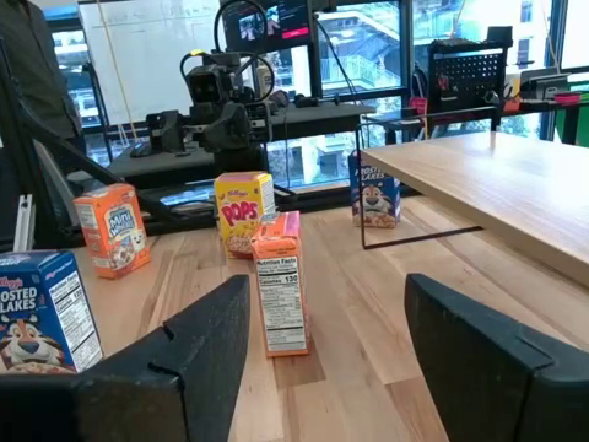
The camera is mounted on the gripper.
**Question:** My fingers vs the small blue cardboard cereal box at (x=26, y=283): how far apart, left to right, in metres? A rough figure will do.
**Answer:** Left: 0.24 metres.

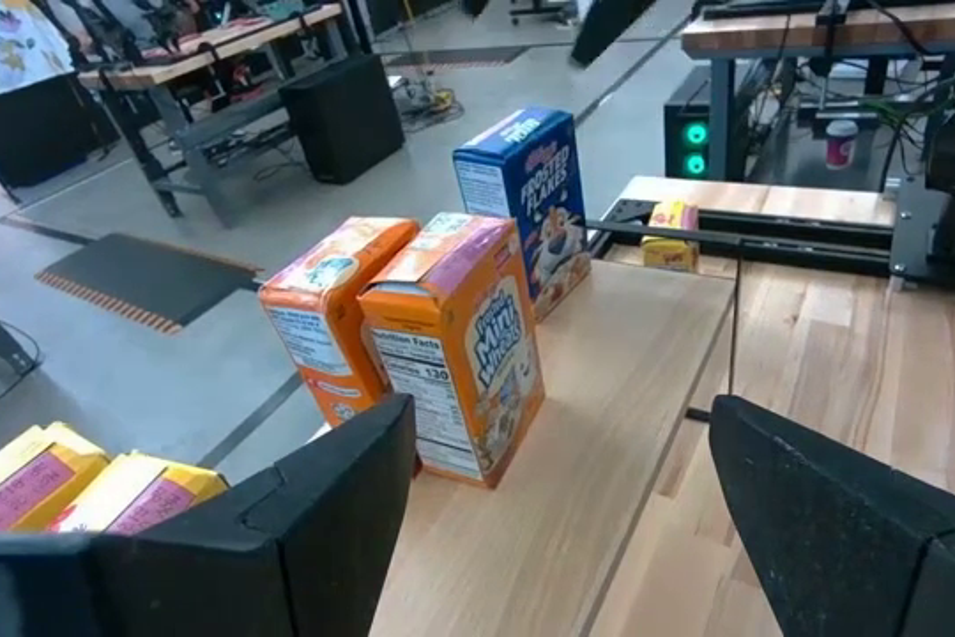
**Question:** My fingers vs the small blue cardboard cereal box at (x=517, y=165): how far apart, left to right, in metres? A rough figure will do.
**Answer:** Left: 0.01 metres.

